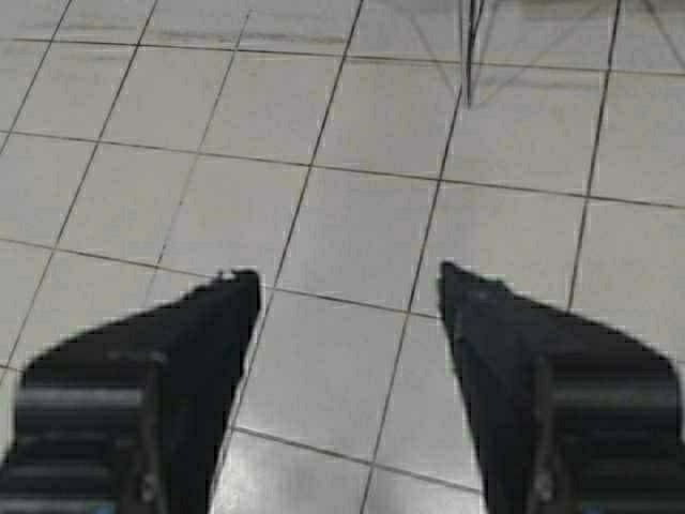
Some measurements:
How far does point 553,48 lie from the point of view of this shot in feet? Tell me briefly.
Somewhere near 4.8 ft.

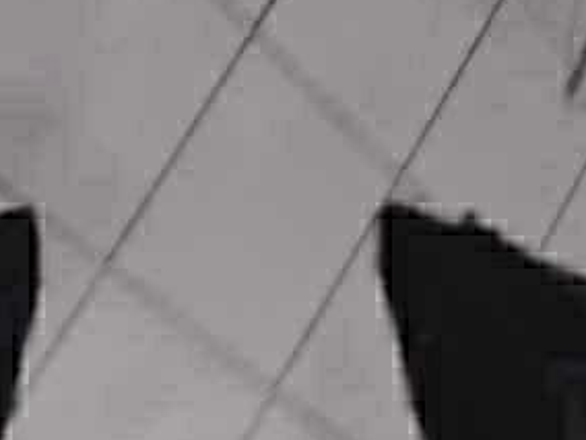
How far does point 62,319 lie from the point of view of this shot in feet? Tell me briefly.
Somewhere near 4.3 ft.

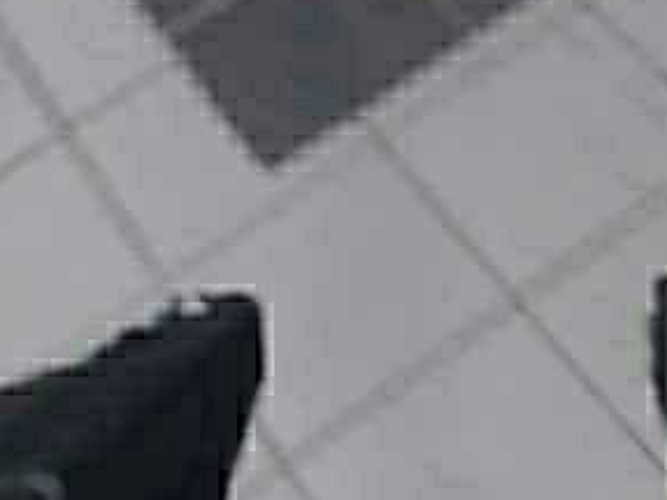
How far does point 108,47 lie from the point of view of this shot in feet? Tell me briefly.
Somewhere near 6.1 ft.

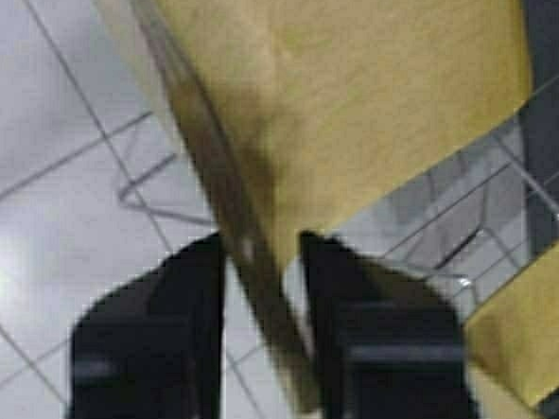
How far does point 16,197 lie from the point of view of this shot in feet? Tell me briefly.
Somewhere near 3.0 ft.

